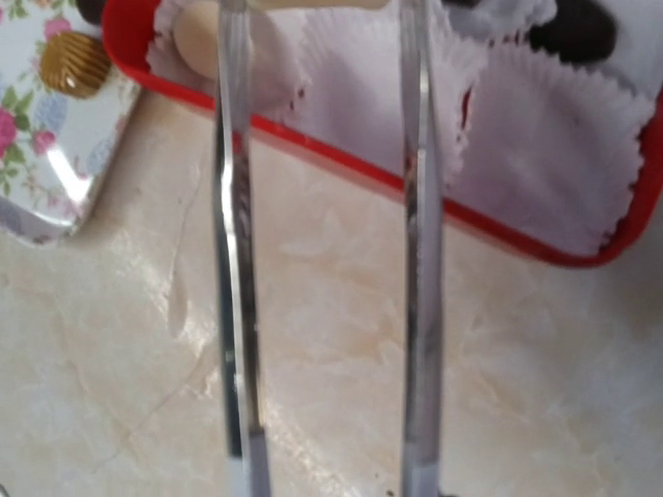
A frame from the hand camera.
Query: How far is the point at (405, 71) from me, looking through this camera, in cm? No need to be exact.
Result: The depth is 20 cm.
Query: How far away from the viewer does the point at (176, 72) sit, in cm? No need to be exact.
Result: The depth is 20 cm.
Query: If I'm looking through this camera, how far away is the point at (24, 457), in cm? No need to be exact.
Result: About 24 cm.
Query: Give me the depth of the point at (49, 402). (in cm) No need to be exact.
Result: Estimated at 23 cm.
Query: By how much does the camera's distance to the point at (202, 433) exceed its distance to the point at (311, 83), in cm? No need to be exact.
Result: The point at (202, 433) is 3 cm farther back.
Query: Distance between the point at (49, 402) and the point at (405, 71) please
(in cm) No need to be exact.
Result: It's about 22 cm.
